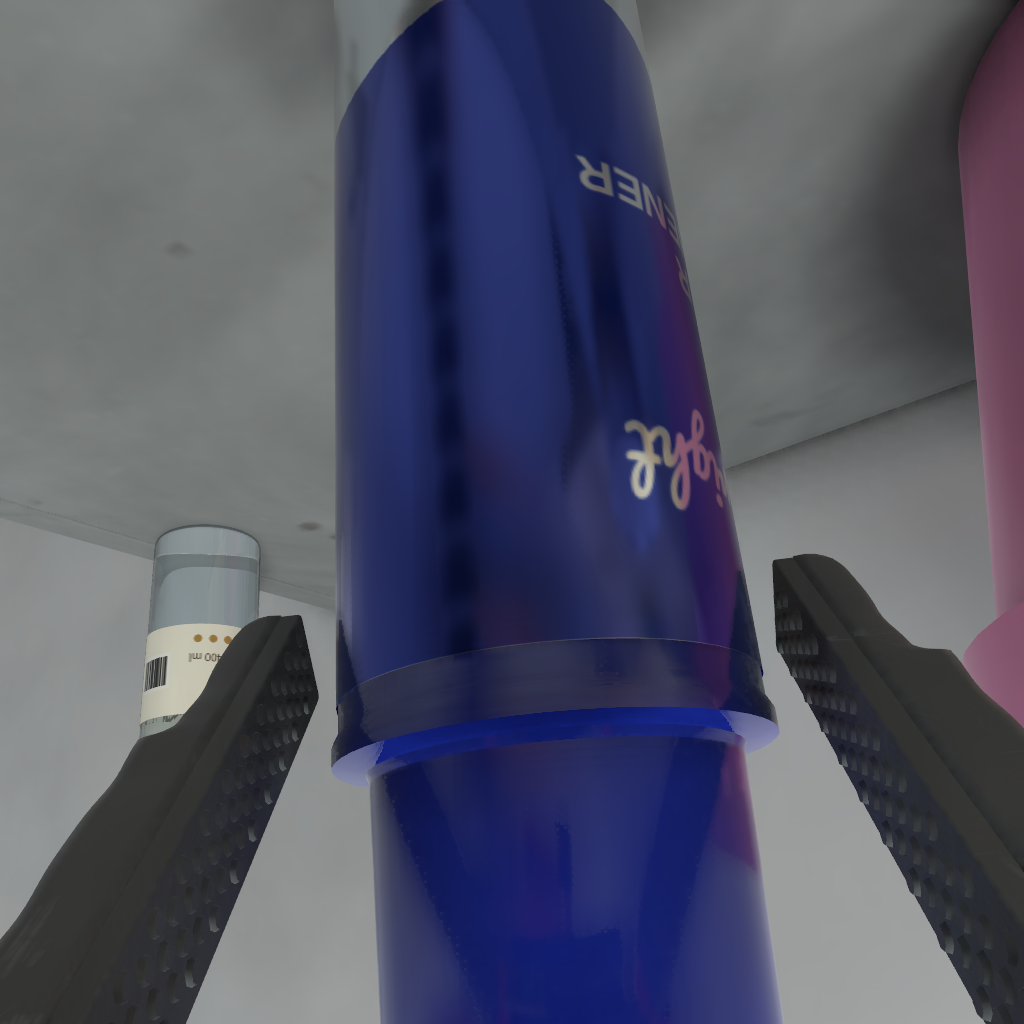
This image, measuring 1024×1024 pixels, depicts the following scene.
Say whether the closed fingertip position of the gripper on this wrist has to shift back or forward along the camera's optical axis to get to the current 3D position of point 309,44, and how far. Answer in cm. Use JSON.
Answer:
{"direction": "forward", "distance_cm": 10.7}

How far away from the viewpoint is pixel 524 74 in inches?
6.38

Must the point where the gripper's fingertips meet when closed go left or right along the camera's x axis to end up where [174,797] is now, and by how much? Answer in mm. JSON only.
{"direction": "left", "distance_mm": 45}

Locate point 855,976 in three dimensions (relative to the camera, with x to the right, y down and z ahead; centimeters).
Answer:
(15.8, 21.3, 43.9)

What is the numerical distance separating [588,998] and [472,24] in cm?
15.3

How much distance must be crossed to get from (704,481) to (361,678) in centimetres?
5.8

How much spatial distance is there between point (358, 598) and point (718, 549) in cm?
5.3

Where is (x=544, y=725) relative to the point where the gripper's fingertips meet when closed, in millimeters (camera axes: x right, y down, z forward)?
(-1, 6, -47)

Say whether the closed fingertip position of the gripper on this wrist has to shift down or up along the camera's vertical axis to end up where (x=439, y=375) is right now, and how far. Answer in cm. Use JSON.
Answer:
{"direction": "up", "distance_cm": 4.1}

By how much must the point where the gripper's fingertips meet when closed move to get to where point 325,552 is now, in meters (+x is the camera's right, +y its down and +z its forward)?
(-0.125, 0.006, 0.452)

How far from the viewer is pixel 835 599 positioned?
5.62 inches

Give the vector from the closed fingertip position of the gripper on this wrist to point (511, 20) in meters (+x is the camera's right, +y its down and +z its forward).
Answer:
(-0.005, -0.107, 0.000)

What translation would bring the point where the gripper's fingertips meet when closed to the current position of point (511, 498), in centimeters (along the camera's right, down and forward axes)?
(-0.5, -2.2, -3.7)

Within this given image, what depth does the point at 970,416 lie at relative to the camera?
480 mm

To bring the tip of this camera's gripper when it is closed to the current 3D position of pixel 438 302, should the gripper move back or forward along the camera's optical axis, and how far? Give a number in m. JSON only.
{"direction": "back", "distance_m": 0.021}

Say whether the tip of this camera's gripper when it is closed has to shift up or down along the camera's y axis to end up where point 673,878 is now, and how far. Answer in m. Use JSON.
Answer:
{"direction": "down", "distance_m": 0.024}

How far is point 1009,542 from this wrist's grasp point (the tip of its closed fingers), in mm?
150

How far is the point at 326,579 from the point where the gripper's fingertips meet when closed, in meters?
0.515

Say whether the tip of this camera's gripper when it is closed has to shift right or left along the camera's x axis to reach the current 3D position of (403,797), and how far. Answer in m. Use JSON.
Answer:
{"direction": "left", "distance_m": 0.019}

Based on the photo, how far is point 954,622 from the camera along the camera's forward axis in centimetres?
45.7
